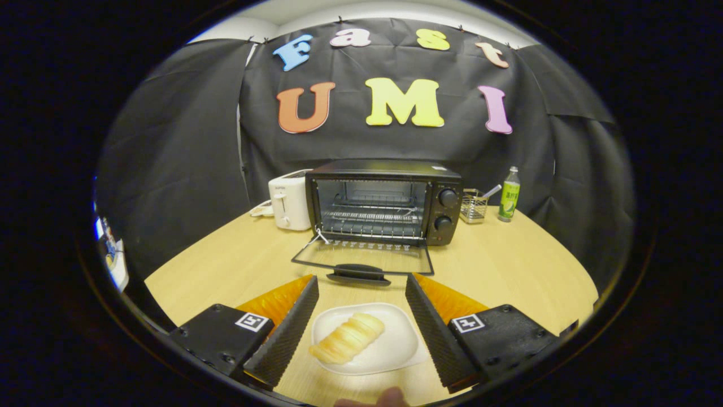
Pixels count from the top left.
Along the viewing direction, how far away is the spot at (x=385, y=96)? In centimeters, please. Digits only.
69.8
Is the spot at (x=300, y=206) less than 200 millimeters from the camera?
Nope
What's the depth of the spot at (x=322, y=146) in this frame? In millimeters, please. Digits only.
785
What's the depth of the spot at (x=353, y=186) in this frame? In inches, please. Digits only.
24.2
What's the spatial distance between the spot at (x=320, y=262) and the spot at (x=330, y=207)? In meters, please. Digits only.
0.192
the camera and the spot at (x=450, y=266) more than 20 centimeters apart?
Yep
